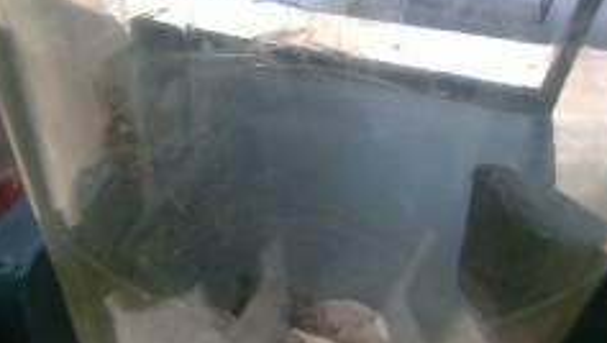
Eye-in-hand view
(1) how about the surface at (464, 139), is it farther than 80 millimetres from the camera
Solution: No.
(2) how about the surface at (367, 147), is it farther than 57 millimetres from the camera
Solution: No.
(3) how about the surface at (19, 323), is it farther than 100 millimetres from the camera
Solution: No.
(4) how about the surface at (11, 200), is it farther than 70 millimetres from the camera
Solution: Yes.
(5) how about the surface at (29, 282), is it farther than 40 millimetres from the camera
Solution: Yes.
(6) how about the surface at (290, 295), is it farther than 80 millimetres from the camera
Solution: No.
